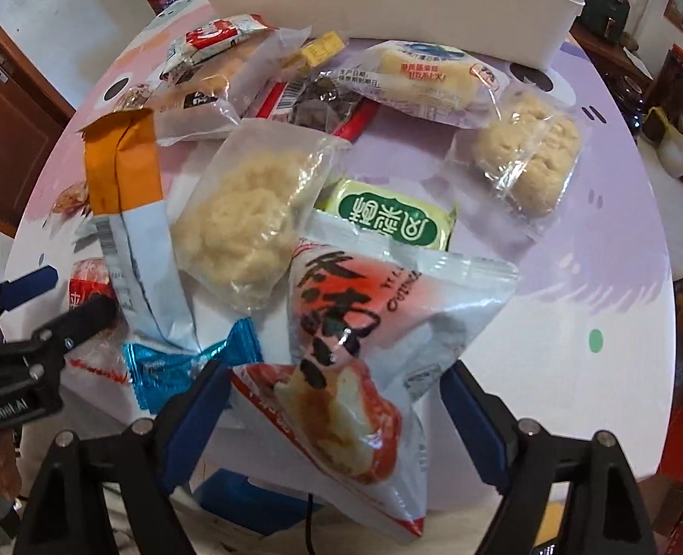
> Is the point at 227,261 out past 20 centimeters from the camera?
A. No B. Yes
A. No
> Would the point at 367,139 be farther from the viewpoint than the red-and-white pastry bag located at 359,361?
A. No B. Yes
B. Yes
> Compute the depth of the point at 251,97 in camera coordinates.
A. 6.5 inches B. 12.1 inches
A. 6.5 inches
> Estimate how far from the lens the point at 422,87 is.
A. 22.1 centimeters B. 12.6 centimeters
B. 12.6 centimeters
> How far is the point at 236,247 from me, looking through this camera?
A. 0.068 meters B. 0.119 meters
B. 0.119 meters
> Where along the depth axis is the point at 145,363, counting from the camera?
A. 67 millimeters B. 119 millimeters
B. 119 millimeters
